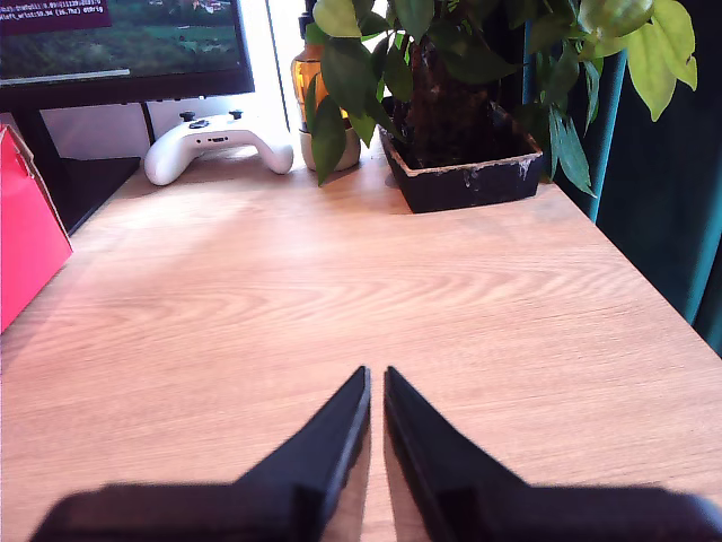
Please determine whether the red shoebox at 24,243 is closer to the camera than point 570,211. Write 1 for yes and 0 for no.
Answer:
1
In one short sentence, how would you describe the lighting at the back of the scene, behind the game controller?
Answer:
The light there is very bright and appears overexposed.
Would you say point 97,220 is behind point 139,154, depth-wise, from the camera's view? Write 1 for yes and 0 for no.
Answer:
0
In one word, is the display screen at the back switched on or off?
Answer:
On
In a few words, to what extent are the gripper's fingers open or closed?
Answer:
Almost fully closed
